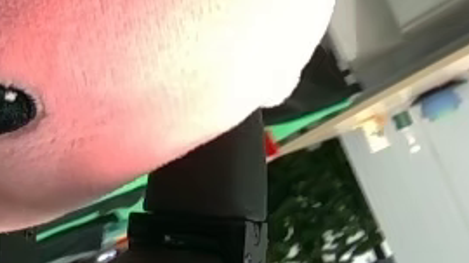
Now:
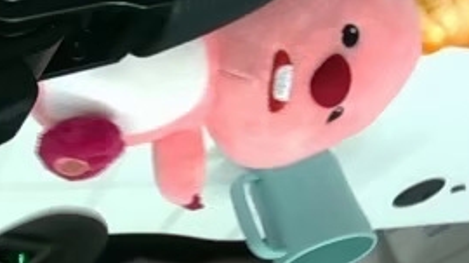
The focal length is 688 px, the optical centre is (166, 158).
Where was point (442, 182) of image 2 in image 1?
out of view
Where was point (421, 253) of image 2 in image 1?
out of view
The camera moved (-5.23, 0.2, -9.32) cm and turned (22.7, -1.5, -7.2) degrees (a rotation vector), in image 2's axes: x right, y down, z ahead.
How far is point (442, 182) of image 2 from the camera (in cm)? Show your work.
Match in image 1: out of view, so can't triangulate
Depth by eye ≈ 68.8 cm
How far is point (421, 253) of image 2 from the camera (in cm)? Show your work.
Match in image 1: out of view, so can't triangulate
Depth by eye ≈ 190.9 cm
